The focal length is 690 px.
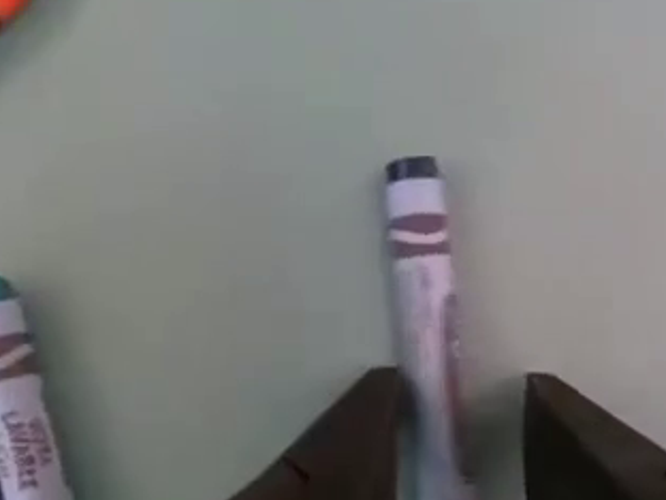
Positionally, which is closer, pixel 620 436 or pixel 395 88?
pixel 620 436

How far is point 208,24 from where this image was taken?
0.10m

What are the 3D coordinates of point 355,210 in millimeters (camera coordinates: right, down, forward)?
(3, -6, 100)

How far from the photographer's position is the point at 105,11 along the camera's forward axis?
0.336 feet

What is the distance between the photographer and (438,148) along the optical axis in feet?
0.33

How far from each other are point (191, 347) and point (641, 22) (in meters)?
0.08

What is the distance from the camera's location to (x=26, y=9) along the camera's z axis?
0.10 metres

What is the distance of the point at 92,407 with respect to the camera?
0.320 feet

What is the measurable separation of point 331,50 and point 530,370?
0.05 meters

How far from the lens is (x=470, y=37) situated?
0.10m

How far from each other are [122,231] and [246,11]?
36 mm

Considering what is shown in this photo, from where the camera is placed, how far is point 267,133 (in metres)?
0.10

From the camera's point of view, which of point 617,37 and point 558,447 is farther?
point 617,37

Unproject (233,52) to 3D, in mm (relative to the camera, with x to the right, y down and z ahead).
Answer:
(-14, -28, 102)

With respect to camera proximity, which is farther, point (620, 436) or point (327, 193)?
point (327, 193)

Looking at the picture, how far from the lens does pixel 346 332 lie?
9.9cm

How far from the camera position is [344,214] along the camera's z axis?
0.328 feet

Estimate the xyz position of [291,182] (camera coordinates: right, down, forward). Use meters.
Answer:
(-0.006, -0.009, 0.100)

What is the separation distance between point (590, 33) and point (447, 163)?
0.03 m

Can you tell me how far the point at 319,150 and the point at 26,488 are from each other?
5.9 centimetres

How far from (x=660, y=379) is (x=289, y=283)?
0.06 metres
